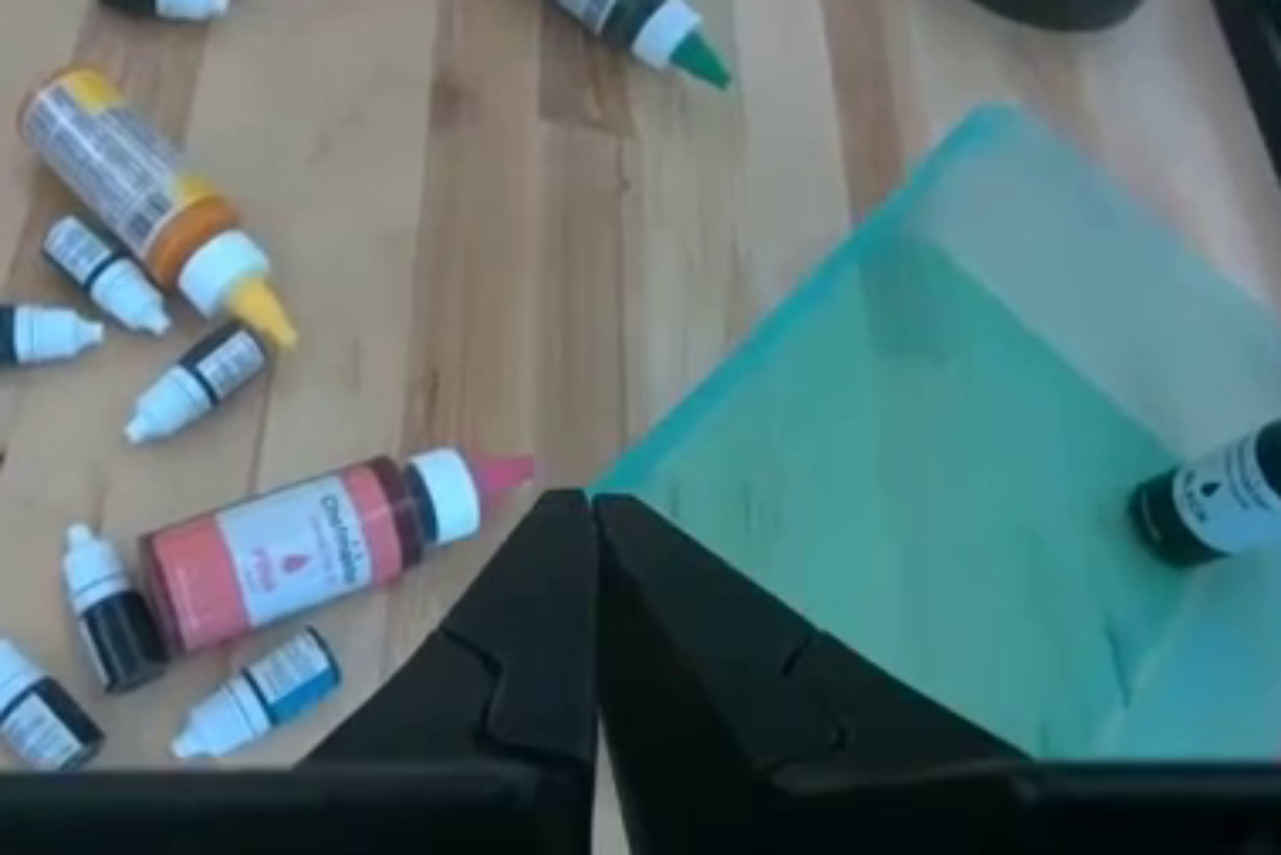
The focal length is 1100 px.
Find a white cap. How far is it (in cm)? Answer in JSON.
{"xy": [454, 491], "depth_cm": 32.7}
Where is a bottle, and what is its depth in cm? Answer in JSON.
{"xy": [92, 136], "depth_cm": 35.1}
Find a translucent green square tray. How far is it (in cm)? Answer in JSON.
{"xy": [1008, 353], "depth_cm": 43.2}
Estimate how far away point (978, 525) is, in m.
0.393
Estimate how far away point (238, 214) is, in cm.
38.8
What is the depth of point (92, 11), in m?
0.414
